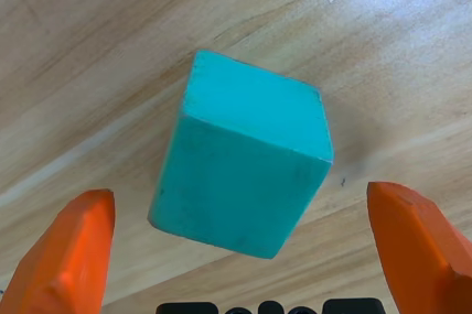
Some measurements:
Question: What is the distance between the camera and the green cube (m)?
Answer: 0.110 meters

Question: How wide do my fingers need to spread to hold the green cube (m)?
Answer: 0.040 meters

